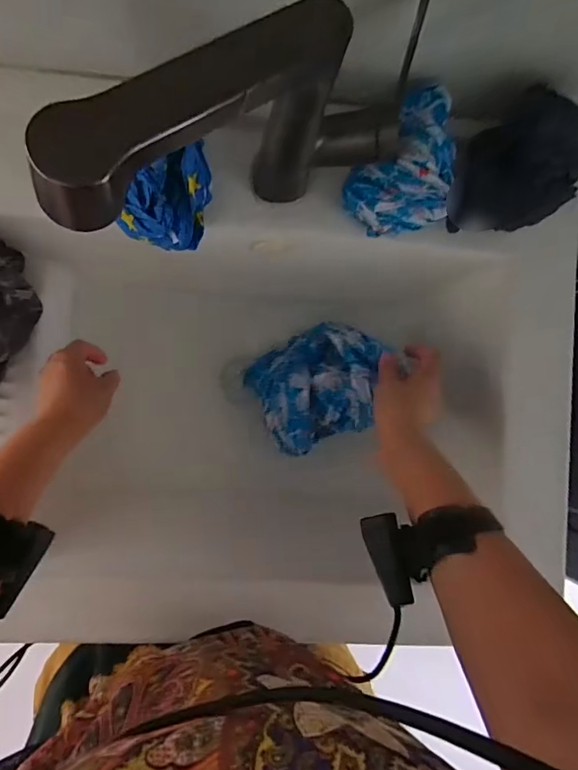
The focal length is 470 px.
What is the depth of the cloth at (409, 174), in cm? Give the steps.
Edges: (451, 97), (360, 225)
Real size: about 14.0 cm
Apparent size = sqrt((451 - 360)^2 + (225 - 97)^2) = 157 px
Distance = focal length * real size / apparent size = 470 * 14.0 / 157 = 41.9 cm
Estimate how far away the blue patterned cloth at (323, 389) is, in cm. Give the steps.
Edges: (263, 417), (387, 350)
Real size: about 16.2 cm
Apparent size = sqrt((387 - 263)^2 + (417 - 350)^2) = 141 px
Distance = focal length * real size / apparent size = 470 * 16.2 / 141 = 54.0 cm
